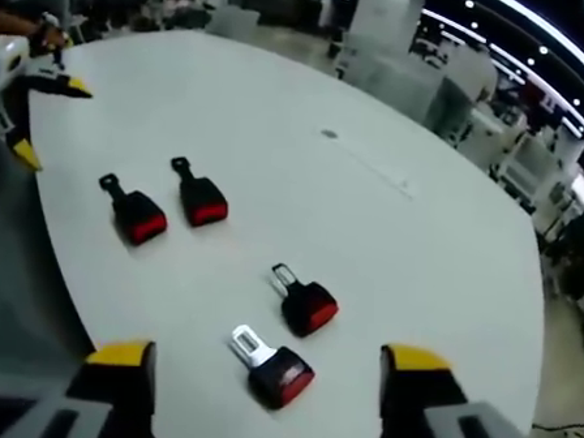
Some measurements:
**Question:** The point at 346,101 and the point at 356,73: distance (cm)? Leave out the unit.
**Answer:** 57.0

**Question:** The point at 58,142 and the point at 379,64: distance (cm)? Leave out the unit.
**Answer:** 138.1

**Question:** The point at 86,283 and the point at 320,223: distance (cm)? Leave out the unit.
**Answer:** 31.8

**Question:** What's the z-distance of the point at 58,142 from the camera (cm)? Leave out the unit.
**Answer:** 37.8

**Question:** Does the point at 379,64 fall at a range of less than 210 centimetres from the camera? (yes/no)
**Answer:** yes

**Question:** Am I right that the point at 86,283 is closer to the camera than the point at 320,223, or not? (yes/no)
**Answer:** yes

